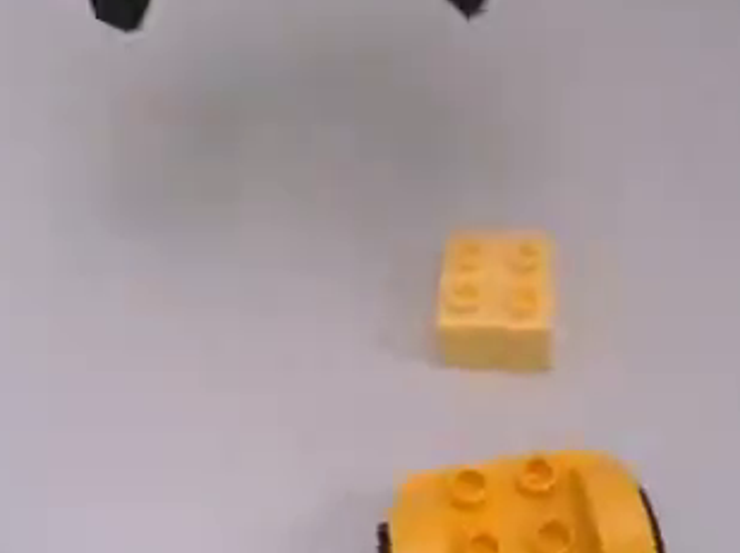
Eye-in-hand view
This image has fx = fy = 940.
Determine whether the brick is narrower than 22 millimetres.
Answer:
No.
